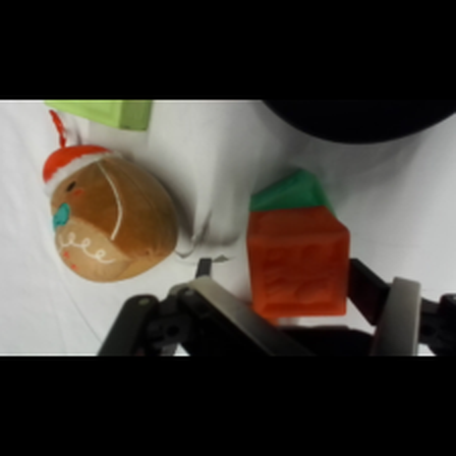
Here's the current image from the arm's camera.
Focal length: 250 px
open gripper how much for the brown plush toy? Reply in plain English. Best guess: 11.1 cm.
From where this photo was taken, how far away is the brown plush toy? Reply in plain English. About 16.3 cm from the camera.
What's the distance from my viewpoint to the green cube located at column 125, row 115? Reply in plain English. The depth is 17.9 cm.
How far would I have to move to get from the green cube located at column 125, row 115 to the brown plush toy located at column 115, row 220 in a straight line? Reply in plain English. I get 8.0 cm.
